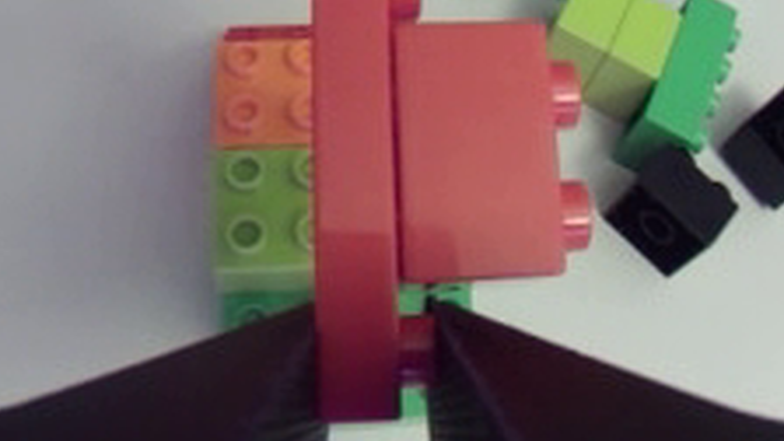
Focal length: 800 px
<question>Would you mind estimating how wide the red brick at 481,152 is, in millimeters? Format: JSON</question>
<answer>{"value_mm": 23}</answer>
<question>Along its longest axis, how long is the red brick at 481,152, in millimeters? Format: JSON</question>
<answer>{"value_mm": 38}</answer>
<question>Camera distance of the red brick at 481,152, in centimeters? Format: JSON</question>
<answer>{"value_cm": 11.6}</answer>
